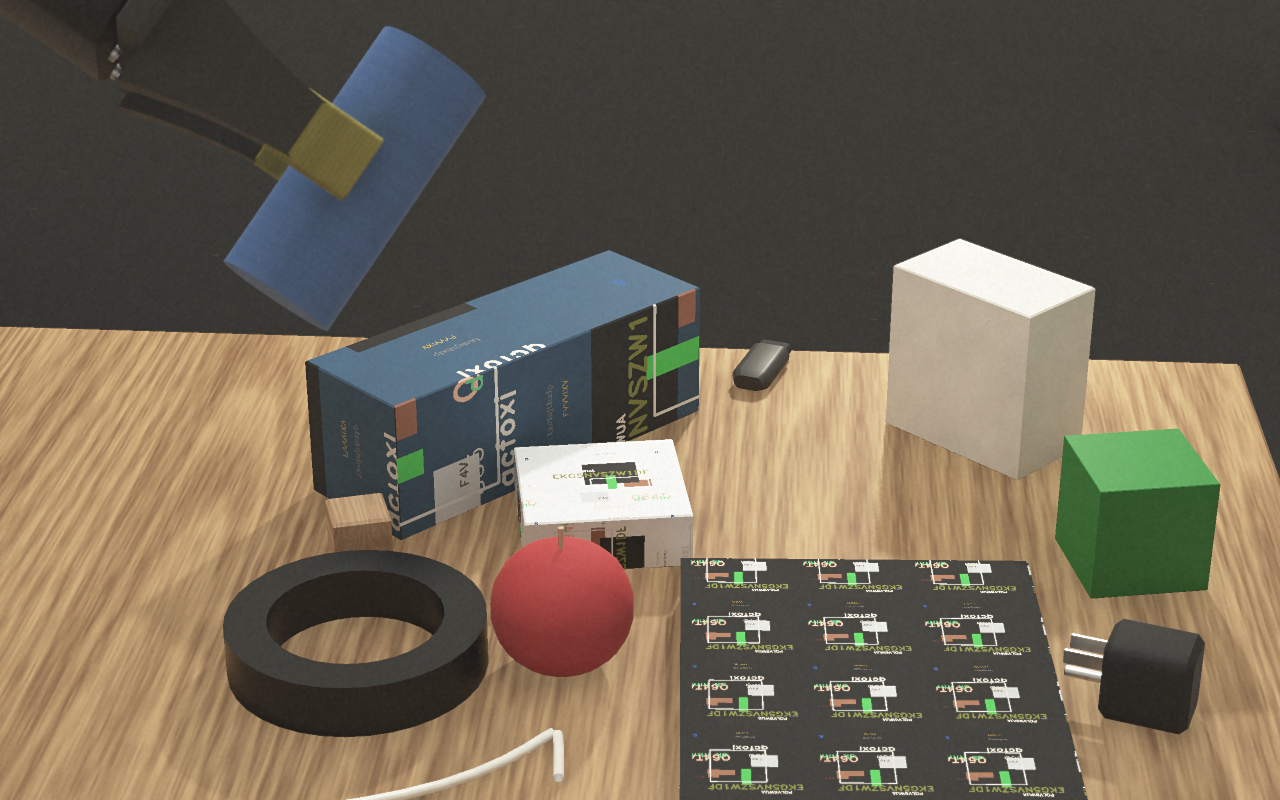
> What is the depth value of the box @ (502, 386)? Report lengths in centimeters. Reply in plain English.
The distance between the lens and the box @ (502, 386) is 114.8 cm.
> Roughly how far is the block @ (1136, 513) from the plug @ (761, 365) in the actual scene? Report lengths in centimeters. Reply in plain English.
The Euclidean distance from the block @ (1136, 513) to the plug @ (761, 365) measures 27.1 cm.
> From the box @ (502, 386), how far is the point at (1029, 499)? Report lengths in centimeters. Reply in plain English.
A straight line from the box @ (502, 386) to the point at (1029, 499) would be 26.3 cm long.
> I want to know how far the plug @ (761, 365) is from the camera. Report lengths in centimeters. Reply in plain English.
The plug @ (761, 365) is at a depth of 128.2 cm.
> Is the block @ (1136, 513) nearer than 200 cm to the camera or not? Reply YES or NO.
YES
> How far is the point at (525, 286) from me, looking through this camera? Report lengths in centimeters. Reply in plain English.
The camera sees the point at (525, 286) at a depth of 122.6 cm.
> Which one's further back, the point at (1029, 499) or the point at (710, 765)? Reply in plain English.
As for the point at (1029, 499) and the point at (710, 765), the farther away is the point at (1029, 499).
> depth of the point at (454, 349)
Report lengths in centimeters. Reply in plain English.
From the viewpoint of this photo, the point at (454, 349) is 115.9 cm away.
